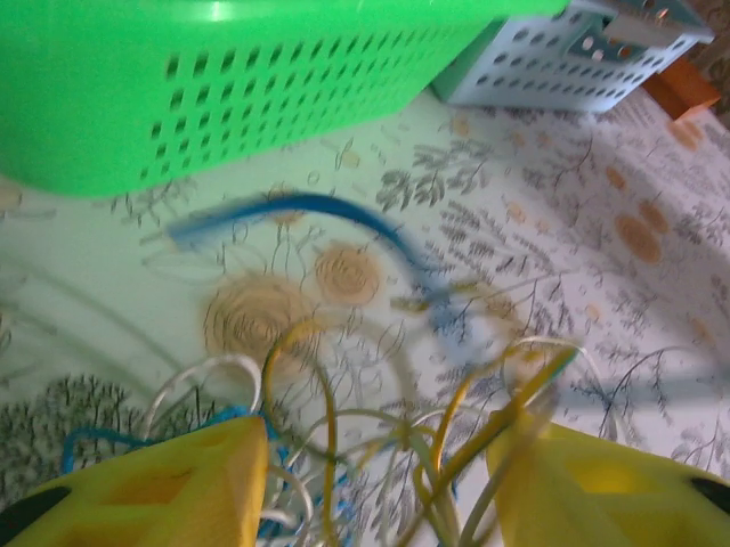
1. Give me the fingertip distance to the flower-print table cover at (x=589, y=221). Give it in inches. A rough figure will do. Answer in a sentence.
The distance from the fingertips to the flower-print table cover at (x=589, y=221) is 9 inches.
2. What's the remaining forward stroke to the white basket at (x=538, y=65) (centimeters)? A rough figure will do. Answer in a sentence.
Depth-wise, along the approach, the white basket at (x=538, y=65) lies in front of the fingers by 22 centimeters.
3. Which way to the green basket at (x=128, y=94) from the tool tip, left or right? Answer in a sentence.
To grasp the green basket at (x=128, y=94), the jaws have to slide left.
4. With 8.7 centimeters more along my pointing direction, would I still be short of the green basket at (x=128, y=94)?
No
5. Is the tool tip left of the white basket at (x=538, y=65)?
Yes
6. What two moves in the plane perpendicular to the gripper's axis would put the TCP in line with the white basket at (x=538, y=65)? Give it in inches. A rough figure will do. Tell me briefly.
It's 4 inches right and 3 inches up.
